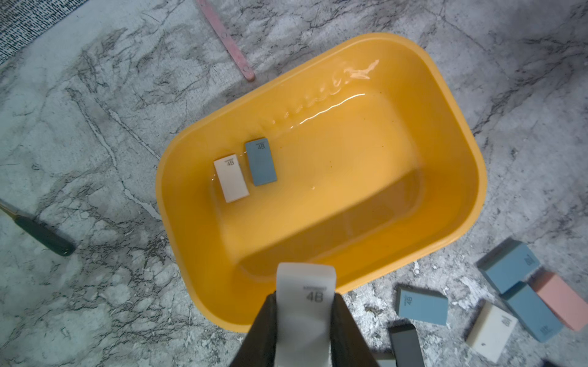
1. Tell me if the blue eraser at [261, 161] would slide into a 2 inches opening without touching the sides.
yes
2. Please work out how wide the yellow storage box at [445, 104] is. Tell me briefly.
It measures about 6.4 inches.
3. Please estimate the real-world length of the yellow storage box at [445, 104], taking its longest visible dimension. Tell me briefly.
9.4 inches, roughly.
4. How long does the blue eraser at [261, 161] measure from end to end? Tell me briefly.
It comes to about 1.8 inches.
5. Can you tell me whether the blue eraser at [261, 161] or the white eraser at [305, 285] is closer to the camera? Tell me briefly.
The white eraser sits closer.
6. please estimate depth for the yellow storage box at [445, 104]
Tell me briefly.
About 6.0 inches from the camera.
